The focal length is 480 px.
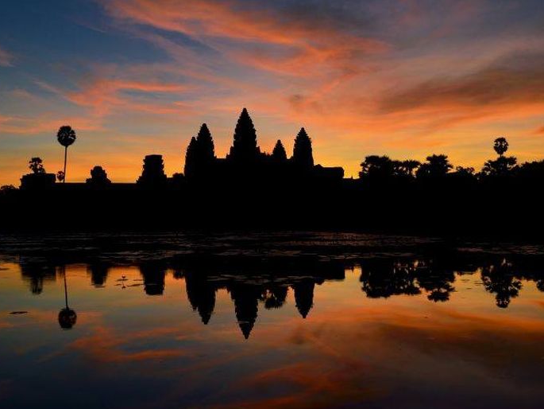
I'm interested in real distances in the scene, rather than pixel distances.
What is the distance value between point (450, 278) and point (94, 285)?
10.1 m

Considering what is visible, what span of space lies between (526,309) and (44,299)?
10272 millimetres

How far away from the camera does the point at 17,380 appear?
18.8 feet

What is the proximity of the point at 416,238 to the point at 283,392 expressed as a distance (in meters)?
30.2

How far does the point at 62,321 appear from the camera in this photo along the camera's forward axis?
8.82 m

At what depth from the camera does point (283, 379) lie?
226 inches

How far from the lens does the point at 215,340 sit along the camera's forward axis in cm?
751

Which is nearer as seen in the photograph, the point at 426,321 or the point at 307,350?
the point at 307,350

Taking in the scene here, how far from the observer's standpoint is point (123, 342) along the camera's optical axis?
24.2 ft

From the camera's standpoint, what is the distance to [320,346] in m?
7.15

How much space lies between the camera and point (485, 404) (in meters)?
4.97

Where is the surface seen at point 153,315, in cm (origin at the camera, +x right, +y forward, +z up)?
(-227, 927, -213)

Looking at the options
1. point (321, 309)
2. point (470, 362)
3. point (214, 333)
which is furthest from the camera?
point (321, 309)

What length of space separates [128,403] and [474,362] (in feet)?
14.3

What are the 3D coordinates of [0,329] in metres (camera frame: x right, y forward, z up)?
(-4.58, 8.17, -2.12)

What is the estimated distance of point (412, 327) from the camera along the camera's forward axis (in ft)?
27.0

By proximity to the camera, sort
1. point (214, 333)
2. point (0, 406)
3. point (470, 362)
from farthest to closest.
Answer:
1. point (214, 333)
2. point (470, 362)
3. point (0, 406)

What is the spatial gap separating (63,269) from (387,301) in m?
11.1

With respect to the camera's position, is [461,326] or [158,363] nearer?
[158,363]

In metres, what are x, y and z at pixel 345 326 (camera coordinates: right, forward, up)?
(1.29, 8.40, -2.13)

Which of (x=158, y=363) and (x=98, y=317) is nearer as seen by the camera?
(x=158, y=363)

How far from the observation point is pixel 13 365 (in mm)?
6282

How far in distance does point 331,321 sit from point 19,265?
13708 mm
